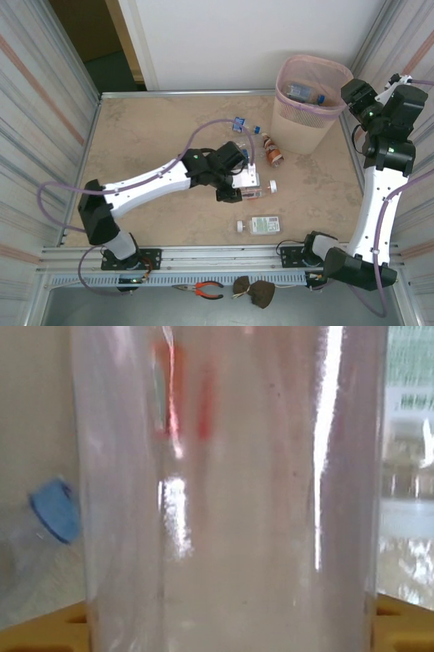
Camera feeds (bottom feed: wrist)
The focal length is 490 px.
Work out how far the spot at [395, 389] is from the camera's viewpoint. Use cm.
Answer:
21.2 cm
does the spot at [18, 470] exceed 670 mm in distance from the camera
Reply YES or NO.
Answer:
NO
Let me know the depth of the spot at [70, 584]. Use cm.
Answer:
27.5 cm
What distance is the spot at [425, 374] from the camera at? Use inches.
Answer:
8.3 in
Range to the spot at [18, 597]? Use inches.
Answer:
10.8 in
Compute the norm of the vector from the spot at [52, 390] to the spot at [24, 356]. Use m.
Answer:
0.026 m
